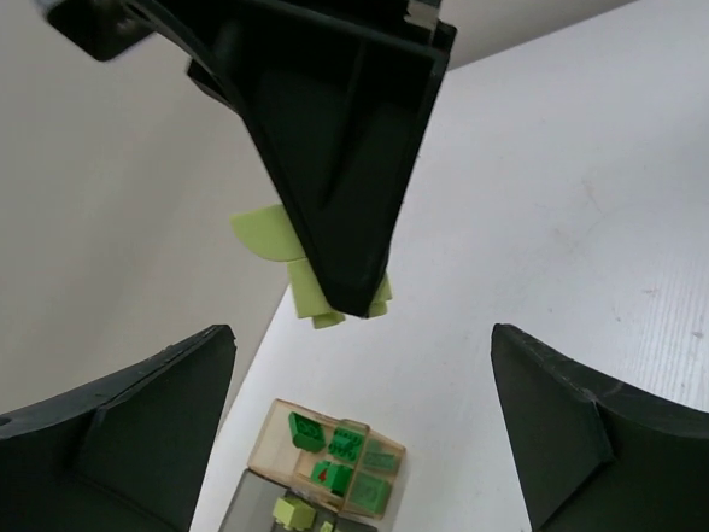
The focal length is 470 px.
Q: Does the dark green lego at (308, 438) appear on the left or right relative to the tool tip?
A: Left.
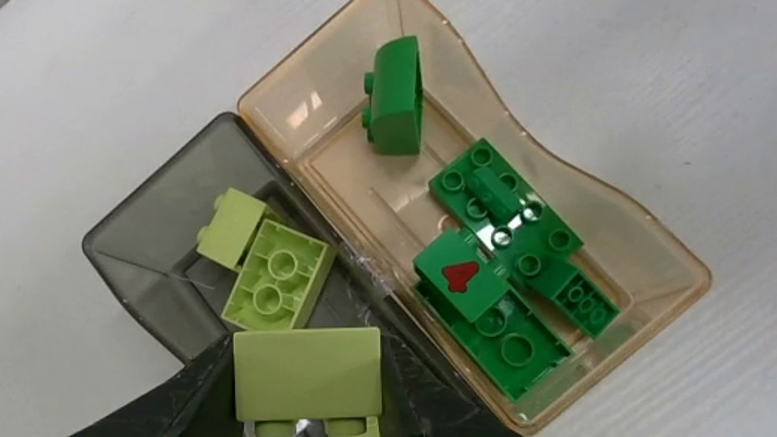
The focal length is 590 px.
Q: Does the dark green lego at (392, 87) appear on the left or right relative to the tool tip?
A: Right.
